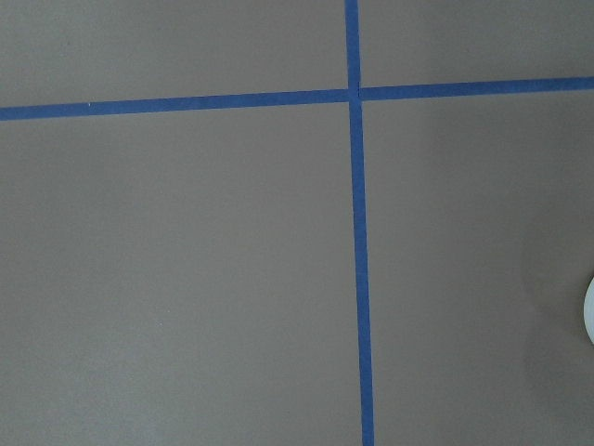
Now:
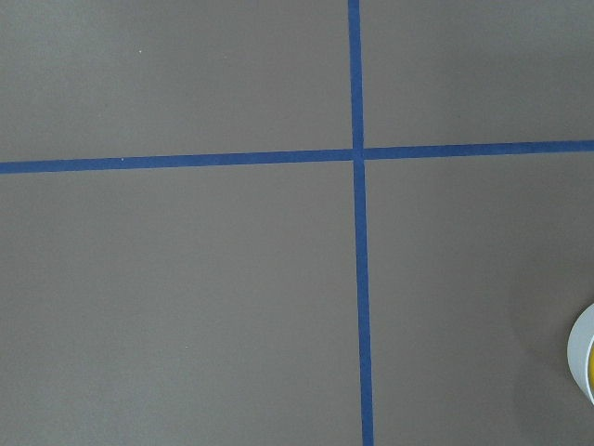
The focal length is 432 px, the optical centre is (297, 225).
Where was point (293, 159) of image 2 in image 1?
[282, 101]
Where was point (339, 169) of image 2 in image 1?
[333, 112]
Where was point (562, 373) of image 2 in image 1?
[577, 334]
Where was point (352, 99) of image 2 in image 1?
[347, 32]
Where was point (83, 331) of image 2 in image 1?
[54, 297]
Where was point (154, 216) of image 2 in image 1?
[128, 168]
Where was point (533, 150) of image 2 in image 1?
[549, 87]
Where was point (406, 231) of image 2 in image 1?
[409, 181]
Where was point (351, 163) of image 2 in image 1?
[347, 104]
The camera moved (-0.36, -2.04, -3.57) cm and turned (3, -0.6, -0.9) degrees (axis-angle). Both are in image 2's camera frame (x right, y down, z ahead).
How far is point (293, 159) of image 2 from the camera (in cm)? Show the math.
In image 1: (282, 101)
Lens distortion: small
Without the rotation = (282, 101) rotated by (-3, 0.6, 0.9) degrees = (288, 125)
Disparity in y = 125 − 159 = -34 px
Pixels from centre = 125 − 225 = -100 px
Depth = (focal length × move down − pixels from centre × move ahead) / disparity = (432 × (-2.04) − (-100) × (-3.57)) / (-34) = (-881.28 − 357) / (-34) = -1238.28 / (-34) = 36.4 cm
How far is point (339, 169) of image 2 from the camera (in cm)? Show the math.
In image 1: (333, 112)
Lens distortion: small
Without the rotation = (333, 112) rotated by (-3, 0.6, 0.9) degrees = (339, 136)
Disparity in y = 136 − 169 = -33 px
Pixels from centre = 136 − 225 = -89 px
Depth = (focal length × move down − pixels from centre × move ahead) / disparity = (432 × (-2.04) − (-89) × (-3.57)) / (-33) = (-881.28 − 317.73) / (-33) = -1199.01 / (-33) = 36.3 cm
